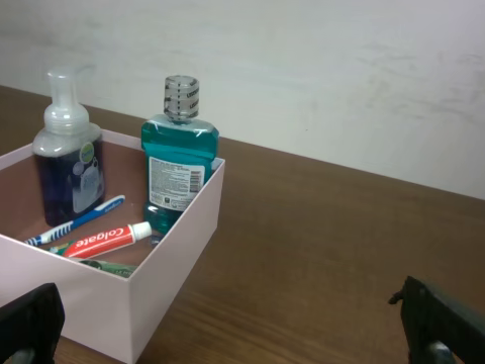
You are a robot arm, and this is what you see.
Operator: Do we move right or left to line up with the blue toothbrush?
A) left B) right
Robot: A) left
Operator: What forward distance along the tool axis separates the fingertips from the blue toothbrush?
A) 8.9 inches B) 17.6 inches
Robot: A) 8.9 inches
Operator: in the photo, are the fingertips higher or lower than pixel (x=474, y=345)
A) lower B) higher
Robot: B) higher
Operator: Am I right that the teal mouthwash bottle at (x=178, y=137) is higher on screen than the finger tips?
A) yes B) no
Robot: A) yes
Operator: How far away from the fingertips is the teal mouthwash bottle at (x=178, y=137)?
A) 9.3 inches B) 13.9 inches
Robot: A) 9.3 inches
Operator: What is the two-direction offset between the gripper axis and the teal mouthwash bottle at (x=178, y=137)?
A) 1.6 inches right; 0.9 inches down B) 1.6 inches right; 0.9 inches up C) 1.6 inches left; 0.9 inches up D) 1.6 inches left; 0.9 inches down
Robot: D) 1.6 inches left; 0.9 inches down
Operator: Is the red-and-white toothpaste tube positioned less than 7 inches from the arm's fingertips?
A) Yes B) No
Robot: B) No
